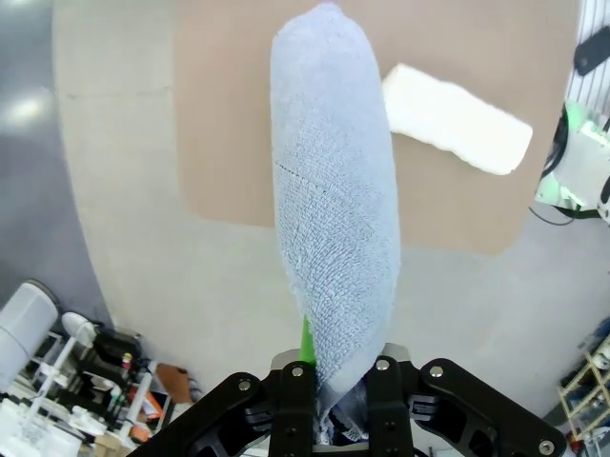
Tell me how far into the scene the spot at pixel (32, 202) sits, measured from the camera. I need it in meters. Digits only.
1.655
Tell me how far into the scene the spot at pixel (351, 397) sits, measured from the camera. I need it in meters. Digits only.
0.106
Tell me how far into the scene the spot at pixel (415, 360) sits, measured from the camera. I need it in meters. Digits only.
2.110
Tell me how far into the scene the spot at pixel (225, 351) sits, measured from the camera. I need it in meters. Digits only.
2.173
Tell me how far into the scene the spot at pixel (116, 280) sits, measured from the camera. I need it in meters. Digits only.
1.910
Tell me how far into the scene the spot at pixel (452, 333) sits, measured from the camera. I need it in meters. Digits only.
1.955
